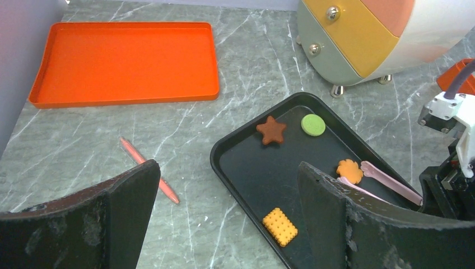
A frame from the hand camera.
Q: To line up the gripper with the round cookie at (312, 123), which way, left or right, should the gripper be moved in the camera's view?
A: right
Q: If the gripper must move toward the round cookie, should it shift right or left in this view?
A: right
